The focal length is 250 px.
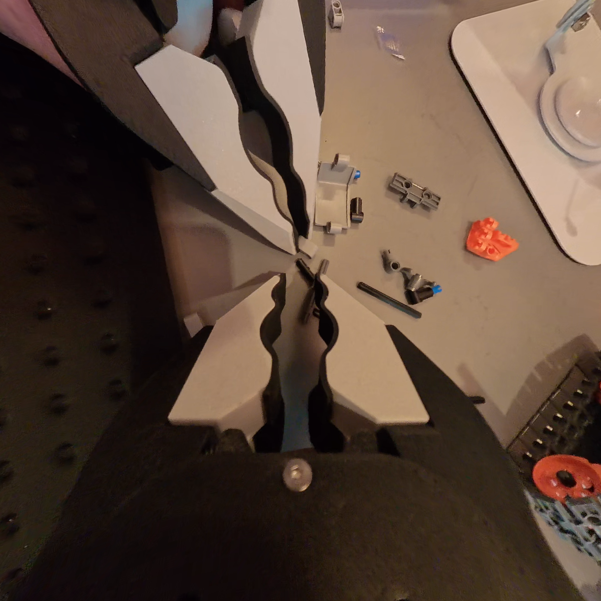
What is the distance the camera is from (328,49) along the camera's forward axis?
0.188 metres

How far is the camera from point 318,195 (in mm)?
168

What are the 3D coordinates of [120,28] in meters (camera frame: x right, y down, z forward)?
(-0.050, -0.075, 0.069)

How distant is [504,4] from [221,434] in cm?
39.4

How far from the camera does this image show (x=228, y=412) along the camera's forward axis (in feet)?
0.211

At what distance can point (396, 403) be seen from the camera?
2.65 inches

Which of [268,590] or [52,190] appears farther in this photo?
[52,190]

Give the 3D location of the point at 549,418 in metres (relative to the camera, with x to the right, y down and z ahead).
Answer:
(0.169, 0.080, 0.172)

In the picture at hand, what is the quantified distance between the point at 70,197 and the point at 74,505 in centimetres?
13.7

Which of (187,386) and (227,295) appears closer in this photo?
(187,386)

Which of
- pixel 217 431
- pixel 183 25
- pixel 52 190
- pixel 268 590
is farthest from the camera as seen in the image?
pixel 52 190

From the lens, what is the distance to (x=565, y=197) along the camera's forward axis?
0.662 ft

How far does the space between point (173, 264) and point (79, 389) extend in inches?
2.95

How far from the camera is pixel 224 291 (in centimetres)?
15.1

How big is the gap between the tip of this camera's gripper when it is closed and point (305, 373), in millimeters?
59

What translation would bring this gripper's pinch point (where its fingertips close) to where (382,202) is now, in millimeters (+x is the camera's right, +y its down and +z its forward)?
(58, -55, 26)

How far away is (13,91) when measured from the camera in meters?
0.127

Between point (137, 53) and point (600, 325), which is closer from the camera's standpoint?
point (137, 53)

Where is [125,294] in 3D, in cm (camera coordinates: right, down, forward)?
(-8.5, -0.3, 12.3)

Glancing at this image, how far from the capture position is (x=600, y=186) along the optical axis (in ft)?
0.687

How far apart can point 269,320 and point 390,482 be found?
0.065m

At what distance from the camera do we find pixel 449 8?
0.700 ft

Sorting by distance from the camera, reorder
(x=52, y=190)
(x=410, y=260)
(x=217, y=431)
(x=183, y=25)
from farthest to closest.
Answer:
1. (x=410, y=260)
2. (x=52, y=190)
3. (x=183, y=25)
4. (x=217, y=431)

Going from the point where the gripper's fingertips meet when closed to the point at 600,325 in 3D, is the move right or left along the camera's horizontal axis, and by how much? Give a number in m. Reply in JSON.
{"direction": "right", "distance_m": 0.229}

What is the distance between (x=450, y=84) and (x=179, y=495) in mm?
298

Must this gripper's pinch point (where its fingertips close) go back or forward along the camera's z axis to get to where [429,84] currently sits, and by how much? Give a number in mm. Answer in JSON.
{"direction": "forward", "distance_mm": 46}

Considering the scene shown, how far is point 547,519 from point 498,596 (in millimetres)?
170
